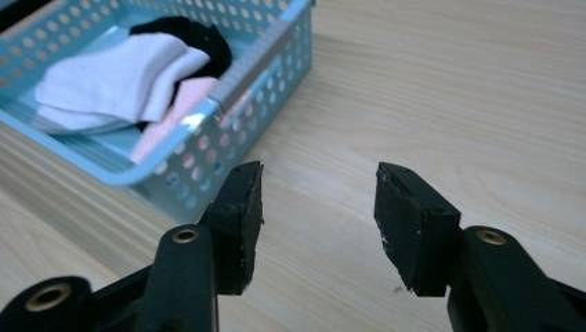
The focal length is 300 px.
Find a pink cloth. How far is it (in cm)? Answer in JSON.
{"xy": [196, 86], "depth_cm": 24.9}
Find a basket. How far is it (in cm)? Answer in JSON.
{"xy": [176, 180], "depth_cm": 17.7}
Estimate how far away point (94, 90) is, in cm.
26.2
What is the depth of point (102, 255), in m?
0.213
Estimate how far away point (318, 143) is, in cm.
24.4
